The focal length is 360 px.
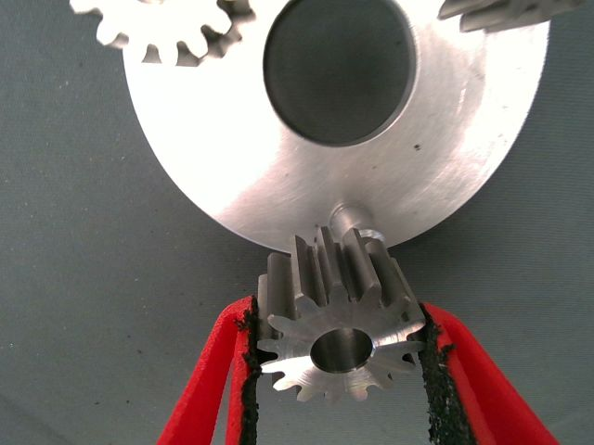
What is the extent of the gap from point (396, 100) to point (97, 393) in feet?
0.60

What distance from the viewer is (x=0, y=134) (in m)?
0.12

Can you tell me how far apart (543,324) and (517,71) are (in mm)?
121

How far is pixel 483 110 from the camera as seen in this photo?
124mm

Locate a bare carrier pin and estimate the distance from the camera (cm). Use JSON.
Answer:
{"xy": [351, 216], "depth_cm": 12.5}

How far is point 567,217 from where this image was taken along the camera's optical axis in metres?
0.15

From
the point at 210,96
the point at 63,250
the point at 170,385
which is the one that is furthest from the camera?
the point at 170,385

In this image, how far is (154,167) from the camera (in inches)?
5.11

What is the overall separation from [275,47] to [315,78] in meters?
0.02

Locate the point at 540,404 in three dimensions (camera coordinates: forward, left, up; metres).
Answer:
(0.194, -0.129, -0.097)

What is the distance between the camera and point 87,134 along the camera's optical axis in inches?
4.87

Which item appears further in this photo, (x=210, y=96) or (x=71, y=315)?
(x=71, y=315)

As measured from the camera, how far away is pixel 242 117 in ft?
0.39

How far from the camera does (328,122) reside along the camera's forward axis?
0.13 m

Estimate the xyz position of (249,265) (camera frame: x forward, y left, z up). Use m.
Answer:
(0.148, 0.022, -0.016)

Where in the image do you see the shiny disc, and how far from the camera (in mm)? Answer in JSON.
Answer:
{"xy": [233, 177], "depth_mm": 127}

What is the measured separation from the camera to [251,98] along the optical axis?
0.386ft

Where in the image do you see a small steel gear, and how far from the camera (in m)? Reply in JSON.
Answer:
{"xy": [338, 320], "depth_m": 0.081}

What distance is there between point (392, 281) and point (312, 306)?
0.02 metres

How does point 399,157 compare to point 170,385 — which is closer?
point 399,157
